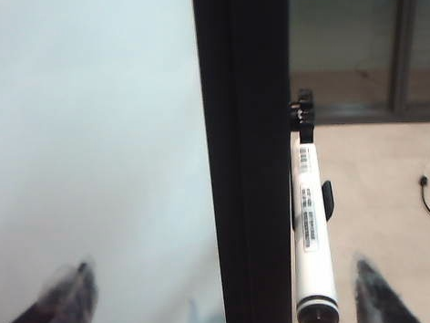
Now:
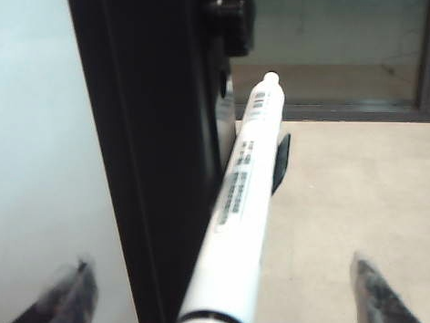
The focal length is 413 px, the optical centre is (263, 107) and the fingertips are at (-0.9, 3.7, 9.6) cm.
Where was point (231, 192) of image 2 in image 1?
[305, 226]
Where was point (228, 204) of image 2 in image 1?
[307, 234]
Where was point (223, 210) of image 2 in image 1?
[305, 238]
